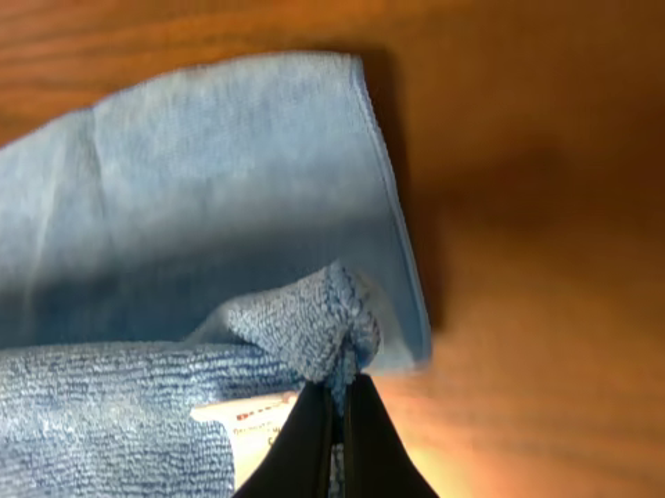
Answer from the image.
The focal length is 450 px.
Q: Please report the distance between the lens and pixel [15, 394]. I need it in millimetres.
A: 156 millimetres
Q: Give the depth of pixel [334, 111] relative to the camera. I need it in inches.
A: 7.3 inches
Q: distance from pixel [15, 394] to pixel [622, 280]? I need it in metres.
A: 0.213 metres
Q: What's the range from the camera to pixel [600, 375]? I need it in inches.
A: 6.0 inches
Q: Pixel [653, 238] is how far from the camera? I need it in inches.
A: 5.8 inches
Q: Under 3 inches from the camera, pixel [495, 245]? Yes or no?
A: No
